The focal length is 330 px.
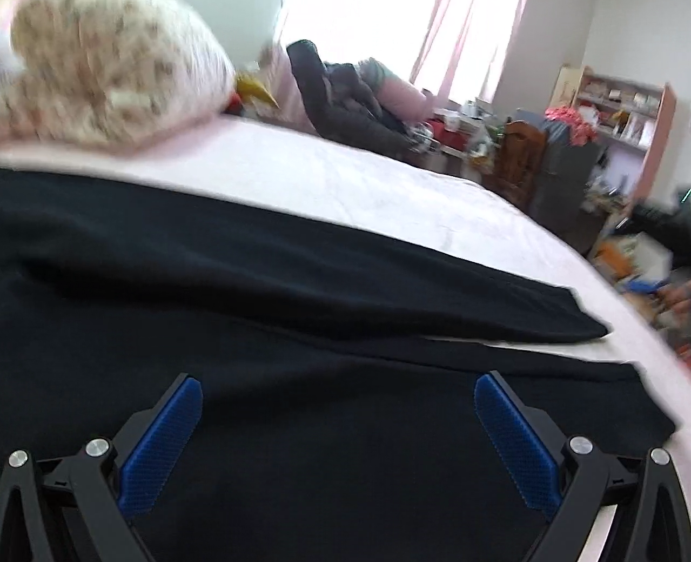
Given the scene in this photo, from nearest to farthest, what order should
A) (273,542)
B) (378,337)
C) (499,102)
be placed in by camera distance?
(273,542) < (378,337) < (499,102)

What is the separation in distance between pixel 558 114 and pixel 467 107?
85.3cm

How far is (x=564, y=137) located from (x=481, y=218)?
124.8cm

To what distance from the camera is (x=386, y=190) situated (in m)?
0.725

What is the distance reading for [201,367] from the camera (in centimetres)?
17.0

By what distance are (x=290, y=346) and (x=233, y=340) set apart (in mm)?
37

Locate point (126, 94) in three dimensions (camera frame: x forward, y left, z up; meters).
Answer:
(0.398, 0.362, 0.311)

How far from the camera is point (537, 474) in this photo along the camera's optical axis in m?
0.063

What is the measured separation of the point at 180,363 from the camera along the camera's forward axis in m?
0.166

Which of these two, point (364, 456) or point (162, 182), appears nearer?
point (364, 456)

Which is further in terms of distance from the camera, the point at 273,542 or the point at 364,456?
the point at 364,456

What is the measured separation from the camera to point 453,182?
114.3 cm

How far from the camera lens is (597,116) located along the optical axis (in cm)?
195.3

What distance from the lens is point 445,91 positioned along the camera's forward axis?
218.7 centimetres

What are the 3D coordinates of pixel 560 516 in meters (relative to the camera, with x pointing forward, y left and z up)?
(0.041, -0.041, -0.045)

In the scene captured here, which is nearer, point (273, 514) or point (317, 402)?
point (273, 514)

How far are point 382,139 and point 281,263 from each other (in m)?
1.445

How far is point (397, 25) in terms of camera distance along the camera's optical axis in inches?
70.60

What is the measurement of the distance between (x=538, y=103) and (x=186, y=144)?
3.050m

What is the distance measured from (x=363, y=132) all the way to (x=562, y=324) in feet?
4.485

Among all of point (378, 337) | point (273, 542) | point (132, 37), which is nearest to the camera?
point (273, 542)

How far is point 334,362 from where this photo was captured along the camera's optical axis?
0.206 meters

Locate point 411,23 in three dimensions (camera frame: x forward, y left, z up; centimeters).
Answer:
(178.6, -47.2, 180.9)
